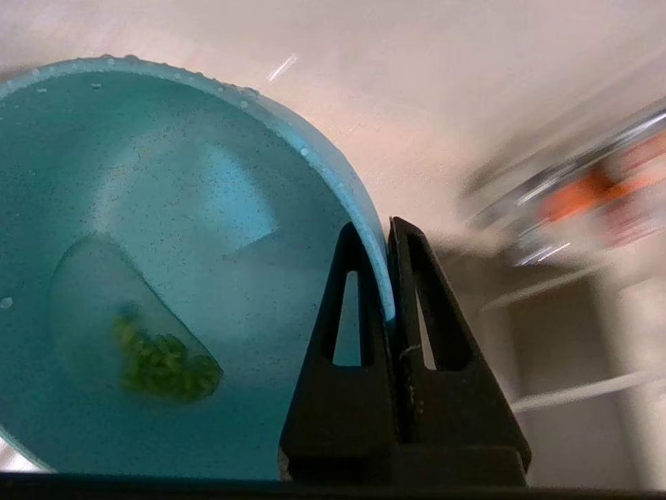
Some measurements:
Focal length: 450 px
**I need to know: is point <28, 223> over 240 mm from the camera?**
no

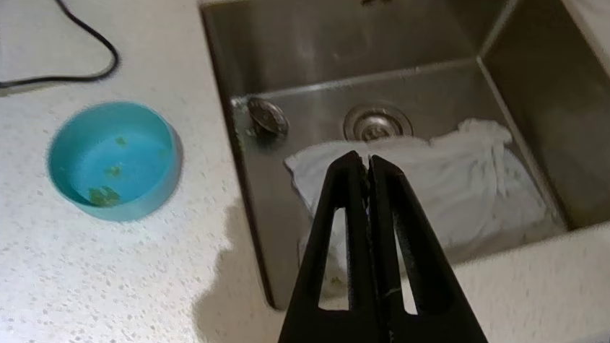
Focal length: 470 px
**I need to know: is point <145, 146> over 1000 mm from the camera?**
no

